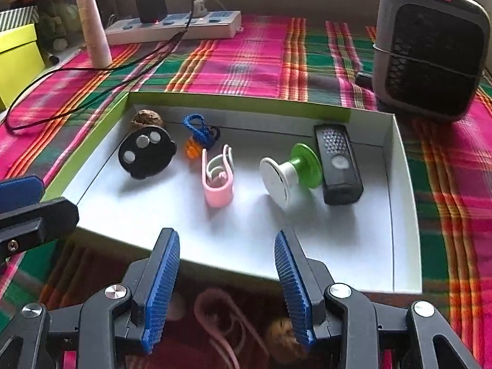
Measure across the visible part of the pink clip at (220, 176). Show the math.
Actual size: about 2.3 cm
Endpoints: (201, 176), (233, 176)
Apparent size = 233 - 201 = 32 px
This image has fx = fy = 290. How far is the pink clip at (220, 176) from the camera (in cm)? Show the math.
Depth = focal length * actual size / apparent size = 290 * 2.3 / 32 = 20.8 cm
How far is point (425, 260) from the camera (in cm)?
15.0
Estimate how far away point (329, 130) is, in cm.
21.1
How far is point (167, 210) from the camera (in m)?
0.203
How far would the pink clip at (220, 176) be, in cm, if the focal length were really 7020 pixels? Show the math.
Depth = focal length * actual size / apparent size = 7020 * 2.3 / 32 = 504.6 cm
